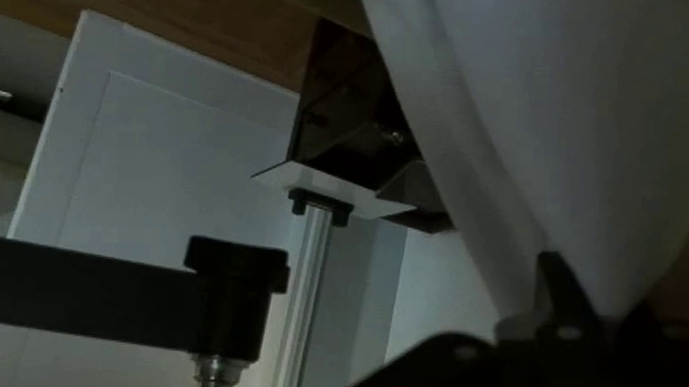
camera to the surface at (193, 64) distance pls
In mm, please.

2507

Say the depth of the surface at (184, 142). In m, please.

2.410

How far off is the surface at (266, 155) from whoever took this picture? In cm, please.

249.6

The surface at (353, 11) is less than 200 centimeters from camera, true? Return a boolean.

true

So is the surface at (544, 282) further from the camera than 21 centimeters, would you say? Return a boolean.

false

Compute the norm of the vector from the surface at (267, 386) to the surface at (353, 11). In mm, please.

2087

